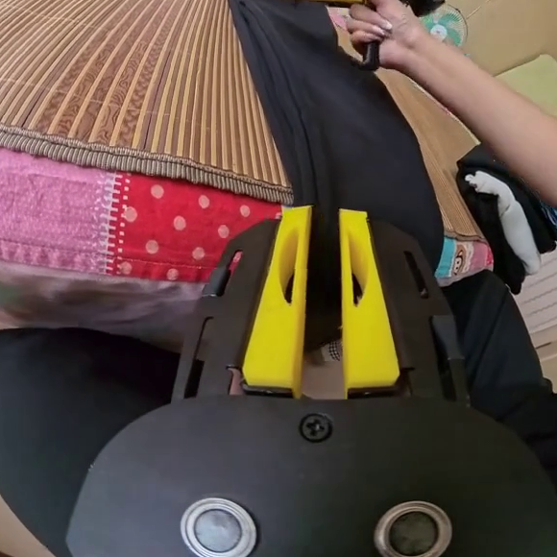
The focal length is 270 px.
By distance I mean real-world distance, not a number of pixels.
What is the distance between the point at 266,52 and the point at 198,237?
227mm

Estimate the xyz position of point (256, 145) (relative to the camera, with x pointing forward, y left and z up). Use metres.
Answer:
(0.197, 0.020, 0.103)

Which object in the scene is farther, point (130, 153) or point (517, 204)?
point (517, 204)

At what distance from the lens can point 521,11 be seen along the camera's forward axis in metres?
0.702

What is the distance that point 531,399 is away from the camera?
31.0cm

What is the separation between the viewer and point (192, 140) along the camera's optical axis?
0.162 metres

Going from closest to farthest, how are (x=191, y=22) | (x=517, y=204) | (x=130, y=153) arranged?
(x=130, y=153), (x=191, y=22), (x=517, y=204)

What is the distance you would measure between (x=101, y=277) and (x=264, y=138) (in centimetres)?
16.0

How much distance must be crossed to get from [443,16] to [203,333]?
1.840 meters

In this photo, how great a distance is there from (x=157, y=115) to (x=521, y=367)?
637 mm

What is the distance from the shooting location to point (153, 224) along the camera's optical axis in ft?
0.481

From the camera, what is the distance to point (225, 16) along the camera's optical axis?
0.256m

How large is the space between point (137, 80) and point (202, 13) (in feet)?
0.632

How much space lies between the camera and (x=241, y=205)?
0.174 metres

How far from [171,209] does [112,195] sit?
0.114ft

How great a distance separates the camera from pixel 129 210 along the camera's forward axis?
13.8 cm

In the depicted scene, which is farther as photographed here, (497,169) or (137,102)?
(497,169)

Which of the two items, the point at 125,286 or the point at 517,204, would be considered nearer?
the point at 125,286

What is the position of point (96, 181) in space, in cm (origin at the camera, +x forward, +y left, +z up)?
(12.7, 10.2, 4.6)

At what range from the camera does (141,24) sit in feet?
0.559

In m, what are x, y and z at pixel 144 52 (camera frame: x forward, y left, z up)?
(0.164, 0.125, 0.178)

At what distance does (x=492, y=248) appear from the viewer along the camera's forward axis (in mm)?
545

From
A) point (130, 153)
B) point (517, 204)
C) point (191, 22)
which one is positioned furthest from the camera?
point (517, 204)
